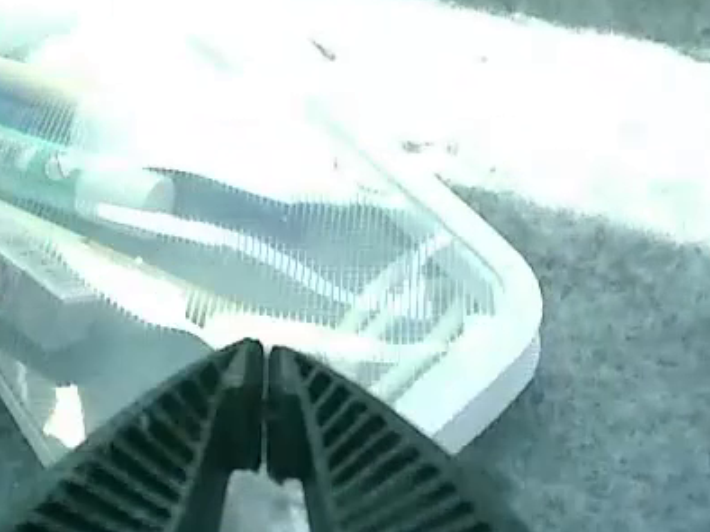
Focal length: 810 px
| the surface at x=303, y=127 z distance from camera | 25.8 cm. |
| the stationery at x=31, y=165 distance to camera | 24.4 cm. |
| distance the surface at x=615, y=224 to the stationery at x=31, y=165 | 17.8 cm. |
| depth of the surface at x=81, y=309 | 22.6 cm. |
| viewer distance to the surface at x=584, y=112 | 26.5 cm. |
| the surface at x=154, y=36 → the surface at x=81, y=309 length | 10.7 cm. |
| the surface at x=618, y=152–the surface at x=303, y=127 distance | 10.0 cm. |
| distance camera to the surface at x=582, y=278 | 23.9 cm. |
